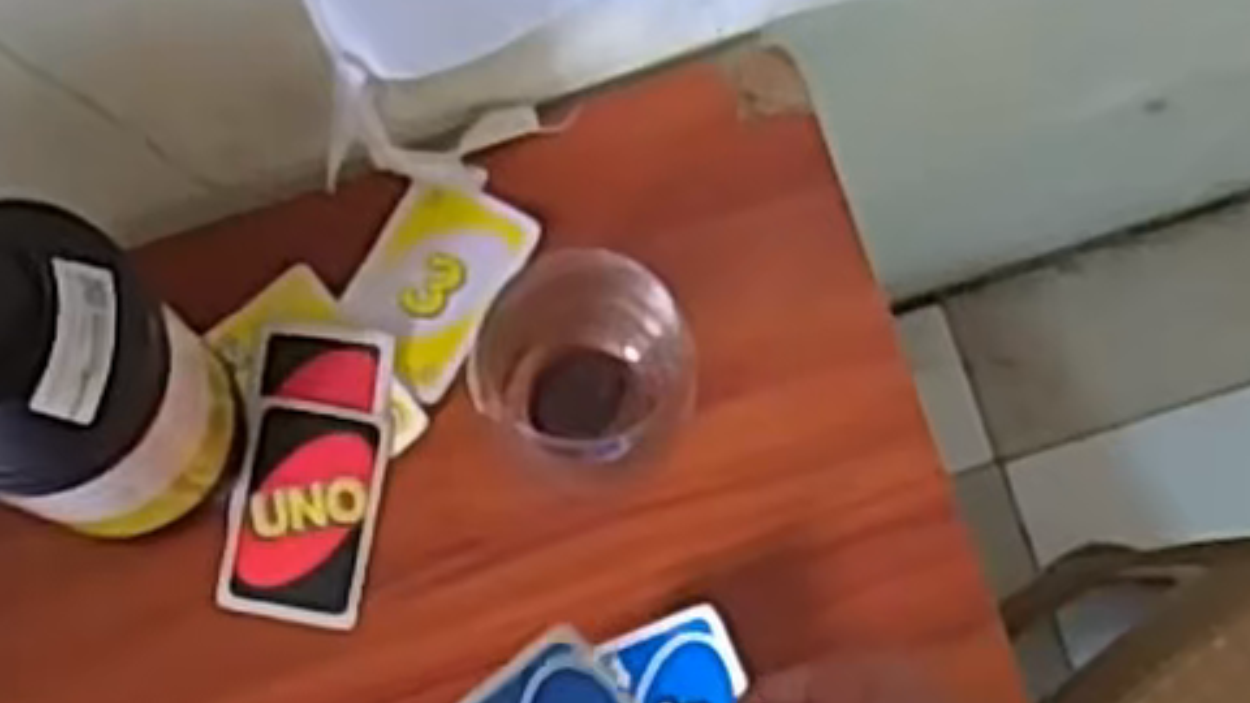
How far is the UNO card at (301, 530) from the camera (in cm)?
73.6
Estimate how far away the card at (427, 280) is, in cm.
74.5
